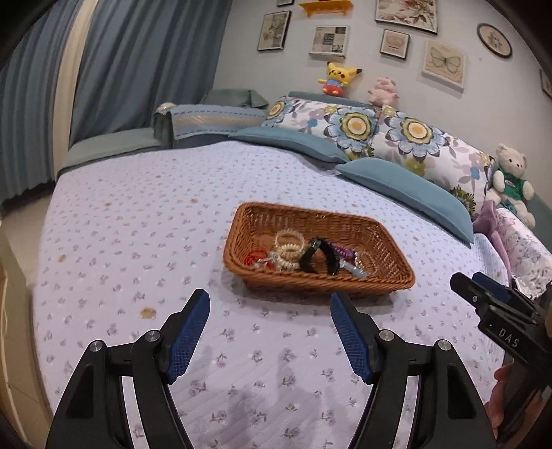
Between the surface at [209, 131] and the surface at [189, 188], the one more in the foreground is the surface at [189, 188].
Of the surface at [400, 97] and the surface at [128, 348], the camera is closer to the surface at [128, 348].
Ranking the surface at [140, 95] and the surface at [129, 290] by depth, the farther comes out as the surface at [140, 95].
